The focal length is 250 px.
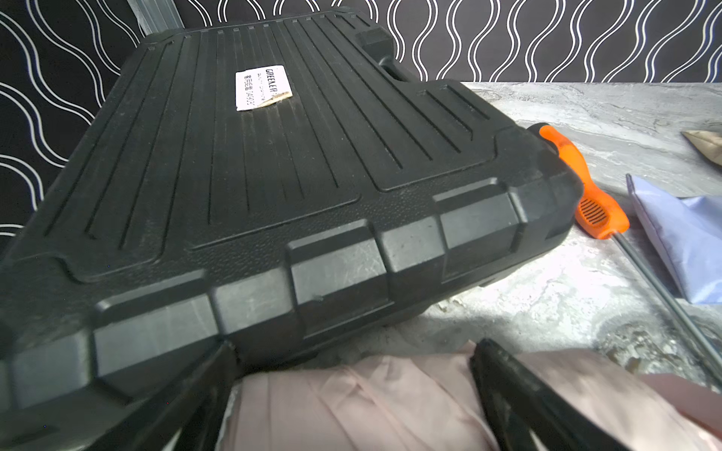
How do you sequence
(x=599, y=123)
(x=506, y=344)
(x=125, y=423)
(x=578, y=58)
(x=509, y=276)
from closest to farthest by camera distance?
(x=125, y=423) < (x=506, y=344) < (x=509, y=276) < (x=599, y=123) < (x=578, y=58)

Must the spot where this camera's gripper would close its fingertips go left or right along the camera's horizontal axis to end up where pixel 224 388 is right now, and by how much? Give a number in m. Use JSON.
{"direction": "left", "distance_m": 0.047}

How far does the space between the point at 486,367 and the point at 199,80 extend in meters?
0.250

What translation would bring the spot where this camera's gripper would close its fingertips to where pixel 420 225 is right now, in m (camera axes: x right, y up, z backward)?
(0.026, 0.046, -0.007)

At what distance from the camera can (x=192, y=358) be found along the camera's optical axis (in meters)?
0.087

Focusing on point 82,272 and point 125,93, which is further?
point 125,93

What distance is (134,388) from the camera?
0.282 feet

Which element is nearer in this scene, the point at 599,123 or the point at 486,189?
the point at 486,189

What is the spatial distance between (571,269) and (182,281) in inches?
8.89

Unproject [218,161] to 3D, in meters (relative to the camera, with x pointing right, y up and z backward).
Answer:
(-0.073, 0.026, -0.134)

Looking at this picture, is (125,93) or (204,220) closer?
(204,220)

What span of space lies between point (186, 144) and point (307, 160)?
7.4cm

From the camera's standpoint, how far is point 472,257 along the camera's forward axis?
0.361 feet

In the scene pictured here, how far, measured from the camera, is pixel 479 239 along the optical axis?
4.14 inches

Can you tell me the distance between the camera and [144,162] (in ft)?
0.446

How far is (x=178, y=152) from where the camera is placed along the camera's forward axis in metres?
0.141

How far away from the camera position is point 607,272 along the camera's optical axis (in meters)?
0.170

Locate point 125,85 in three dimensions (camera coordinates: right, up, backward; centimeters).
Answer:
(-18.2, 9.4, -19.9)

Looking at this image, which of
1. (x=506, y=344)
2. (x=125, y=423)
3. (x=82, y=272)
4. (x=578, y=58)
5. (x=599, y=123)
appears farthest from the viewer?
(x=578, y=58)

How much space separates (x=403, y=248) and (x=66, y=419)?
0.408 feet

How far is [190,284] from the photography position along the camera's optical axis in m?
0.089

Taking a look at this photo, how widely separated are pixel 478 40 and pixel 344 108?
314 mm

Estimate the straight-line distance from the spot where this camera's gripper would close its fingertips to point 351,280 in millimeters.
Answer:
27

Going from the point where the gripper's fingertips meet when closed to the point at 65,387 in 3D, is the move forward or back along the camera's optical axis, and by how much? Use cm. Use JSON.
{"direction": "back", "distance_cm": 2.0}

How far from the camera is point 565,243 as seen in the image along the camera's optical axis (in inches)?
7.29

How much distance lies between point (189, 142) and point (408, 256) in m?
0.138

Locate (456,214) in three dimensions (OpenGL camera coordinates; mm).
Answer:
(42, 0, -105)
